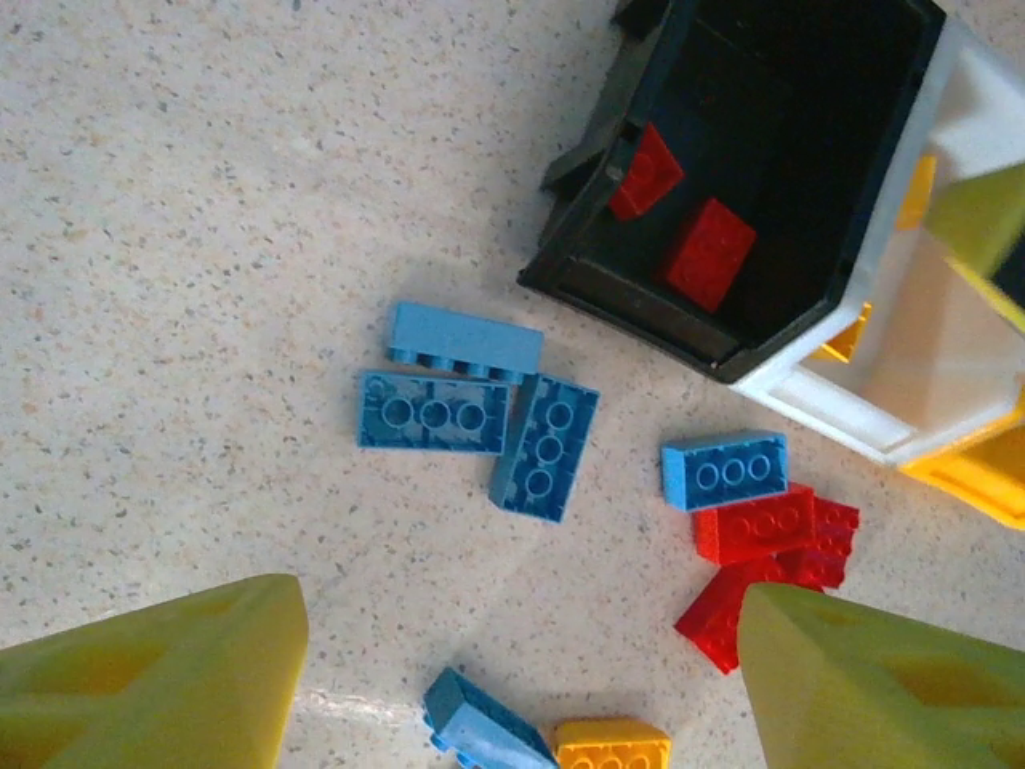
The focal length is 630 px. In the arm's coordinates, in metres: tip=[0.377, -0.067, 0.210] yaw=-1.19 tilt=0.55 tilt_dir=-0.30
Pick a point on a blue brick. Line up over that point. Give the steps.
Blue brick: pixel (535, 471)
Going straight down, the gripper lands at: (369, 446)
Error right in the picture: about 0.073 m
Error up in the picture: about -0.015 m
Picture right, in the arm's axes = (cos(yaw), sin(yaw)) = (cos(-1.19), sin(-1.19)) = (0.372, -0.928)
Picture up, in the arm's axes = (-sin(yaw), cos(yaw)) = (0.928, 0.372)
Move = error right * picture right + error up * picture up = 0.073 * (0.372, -0.928) + (-0.015) * (0.928, 0.372) = (0.013, -0.073) m
New position = tip + move = (0.377, -0.067) + (0.013, -0.073) = (0.390, -0.140) m
Distance to move = sqrt(0.013^2 + (-0.073)^2) = 0.074 m
Already lined up (within 0.02 m)? 0.074 >= 0.02, so no
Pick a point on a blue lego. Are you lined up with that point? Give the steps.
Blue lego: pixel (436, 337)
Going straight down, the gripper lands at: (369, 446)
Error right in the picture: about 0.025 m
Error up in the picture: about 0.045 m
Picture right, in the arm's axes = (cos(yaw), sin(yaw)) = (cos(-1.19), sin(-1.19)) = (0.372, -0.928)
Picture up, in the arm's axes = (-sin(yaw), cos(yaw)) = (0.928, 0.372)
Move = error right * picture right + error up * picture up = 0.025 * (0.372, -0.928) + 0.045 * (0.928, 0.372) = (0.051, -0.006) m
New position = tip + move = (0.377, -0.067) + (0.051, -0.006) = (0.428, -0.073) m
Distance to move = sqrt(0.051^2 + (-0.006)^2) = 0.051 m
Lined up (within 0.02 m)? 0.051 >= 0.02, so no
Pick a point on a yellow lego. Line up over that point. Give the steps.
Yellow lego: pixel (602, 744)
Going straight down, the gripper lands at: (369, 446)
Error right in the picture: about 0.110 m
Error up in the picture: about -0.154 m
Picture right, in the arm's axes = (cos(yaw), sin(yaw)) = (cos(-1.19), sin(-1.19)) = (0.372, -0.928)
Picture up, in the arm's axes = (-sin(yaw), cos(yaw)) = (0.928, 0.372)
Move = error right * picture right + error up * picture up = 0.110 * (0.372, -0.928) + (-0.154) * (0.928, 0.372) = (-0.102, -0.159) m
New position = tip + move = (0.377, -0.067) + (-0.102, -0.159) = (0.275, -0.226) m
Distance to move = sqrt((-0.102)^2 + (-0.159)^2) = 0.189 m
Already lined up (within 0.02 m)? 0.189 >= 0.02, so no
